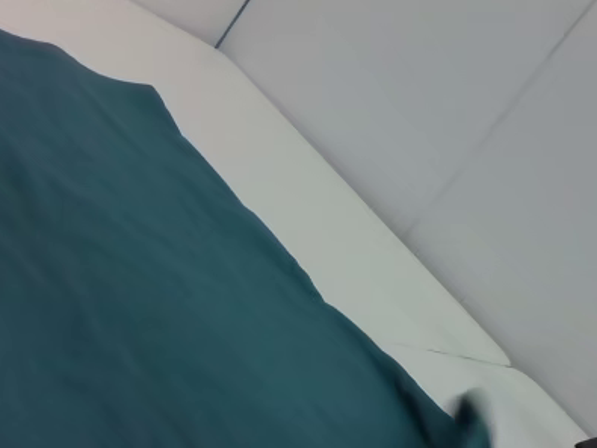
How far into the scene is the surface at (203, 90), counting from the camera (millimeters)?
It's roughly 952 mm from the lens.
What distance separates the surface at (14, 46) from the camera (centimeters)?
Somewhere near 66.5 cm.
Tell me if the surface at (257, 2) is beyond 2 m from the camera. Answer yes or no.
no
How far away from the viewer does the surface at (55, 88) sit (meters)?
It's roughly 0.653 m from the lens.
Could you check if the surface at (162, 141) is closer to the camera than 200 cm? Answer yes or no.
yes
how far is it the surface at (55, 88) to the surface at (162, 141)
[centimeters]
About 9.2 cm, straight-line.
